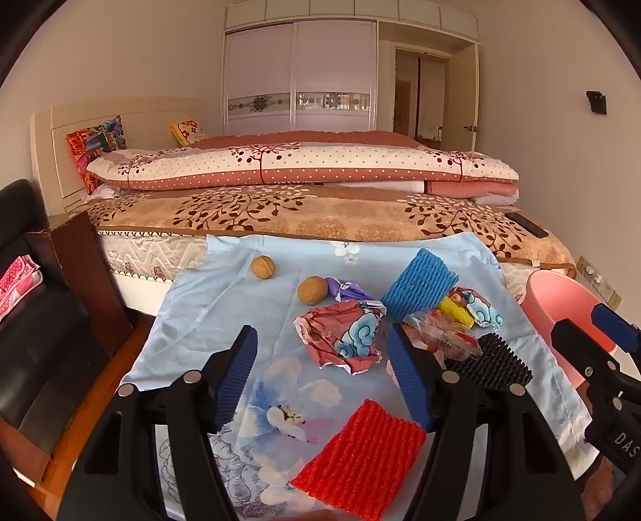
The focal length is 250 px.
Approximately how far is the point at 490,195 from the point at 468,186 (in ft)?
0.328

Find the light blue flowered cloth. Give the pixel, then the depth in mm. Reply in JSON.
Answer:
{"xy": [224, 305], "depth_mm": 295}

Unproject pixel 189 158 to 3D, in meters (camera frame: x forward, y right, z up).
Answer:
(0.737, -0.475, 0.381)

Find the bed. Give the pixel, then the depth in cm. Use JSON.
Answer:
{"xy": [321, 217], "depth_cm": 54.6}

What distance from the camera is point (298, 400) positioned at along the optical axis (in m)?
0.194

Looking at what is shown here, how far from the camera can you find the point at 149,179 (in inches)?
29.01

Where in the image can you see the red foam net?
[361,457]

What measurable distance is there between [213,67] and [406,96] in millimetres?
2602

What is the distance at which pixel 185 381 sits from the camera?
0.068m

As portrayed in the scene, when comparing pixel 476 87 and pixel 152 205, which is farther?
pixel 476 87

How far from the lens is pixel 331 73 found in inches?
80.84

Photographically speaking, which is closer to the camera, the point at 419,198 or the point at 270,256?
the point at 270,256

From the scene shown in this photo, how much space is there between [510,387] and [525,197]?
2.134 m

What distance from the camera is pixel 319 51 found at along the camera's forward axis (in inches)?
75.76

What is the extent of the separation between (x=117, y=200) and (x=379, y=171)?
3.329ft

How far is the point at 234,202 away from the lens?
23.98 inches

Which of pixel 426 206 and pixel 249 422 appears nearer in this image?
pixel 249 422

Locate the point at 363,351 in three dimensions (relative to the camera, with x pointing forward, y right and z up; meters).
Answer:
(0.217, 0.040, -0.081)

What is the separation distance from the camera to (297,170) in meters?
0.689

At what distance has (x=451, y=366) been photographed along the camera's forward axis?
0.195m
